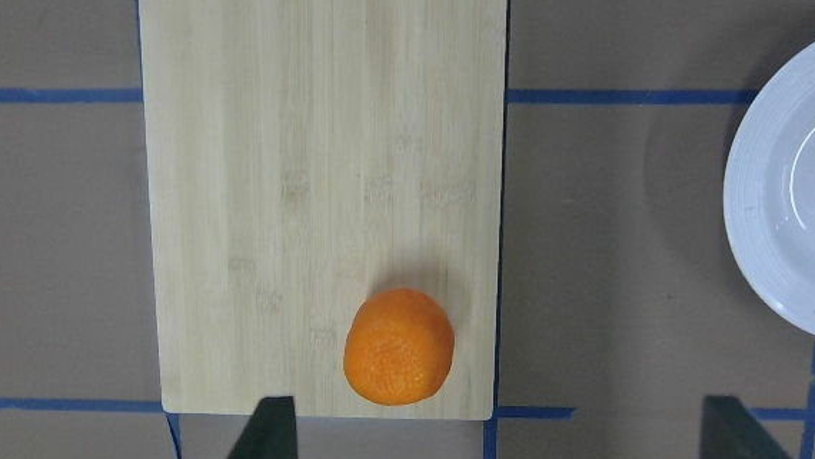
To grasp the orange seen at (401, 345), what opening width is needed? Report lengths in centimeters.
7.1 cm wide.
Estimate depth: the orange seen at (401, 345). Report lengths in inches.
Its depth is about 16.3 in.
